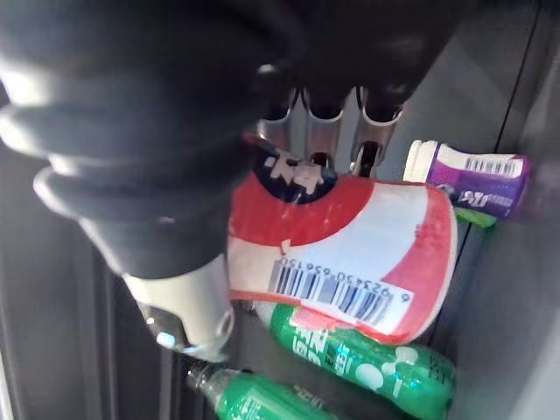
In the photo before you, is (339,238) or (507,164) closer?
(339,238)

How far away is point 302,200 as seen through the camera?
0.092m

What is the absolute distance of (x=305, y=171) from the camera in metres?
0.096

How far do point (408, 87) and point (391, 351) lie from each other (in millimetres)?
210

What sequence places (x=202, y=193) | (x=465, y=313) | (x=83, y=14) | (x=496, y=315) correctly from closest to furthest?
(x=83, y=14) < (x=202, y=193) < (x=496, y=315) < (x=465, y=313)

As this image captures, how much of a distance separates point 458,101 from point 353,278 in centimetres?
26.8

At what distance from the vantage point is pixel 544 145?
0.531 ft

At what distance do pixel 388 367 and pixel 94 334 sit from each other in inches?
10.52

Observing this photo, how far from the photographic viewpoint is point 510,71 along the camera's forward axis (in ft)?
0.773

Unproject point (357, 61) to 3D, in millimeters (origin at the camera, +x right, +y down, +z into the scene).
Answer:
(23, -44, 73)

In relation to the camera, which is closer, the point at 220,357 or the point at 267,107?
the point at 267,107

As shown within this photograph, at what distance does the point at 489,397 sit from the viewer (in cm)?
13.4

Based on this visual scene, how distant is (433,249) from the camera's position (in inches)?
3.32

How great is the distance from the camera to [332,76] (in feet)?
0.258

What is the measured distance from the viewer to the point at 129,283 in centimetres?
6.9

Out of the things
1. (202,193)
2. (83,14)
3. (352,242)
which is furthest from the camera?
(352,242)

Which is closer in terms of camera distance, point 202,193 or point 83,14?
point 83,14

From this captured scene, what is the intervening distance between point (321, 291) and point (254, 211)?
1.40 inches

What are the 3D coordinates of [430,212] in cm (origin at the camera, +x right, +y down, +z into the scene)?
(5.2, -0.3, 8.8)

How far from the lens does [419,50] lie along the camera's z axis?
0.070 m

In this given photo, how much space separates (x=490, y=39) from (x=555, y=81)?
91 millimetres

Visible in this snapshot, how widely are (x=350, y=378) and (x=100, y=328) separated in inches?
9.28

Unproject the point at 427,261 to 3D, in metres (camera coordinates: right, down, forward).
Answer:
(0.049, 0.013, 0.084)
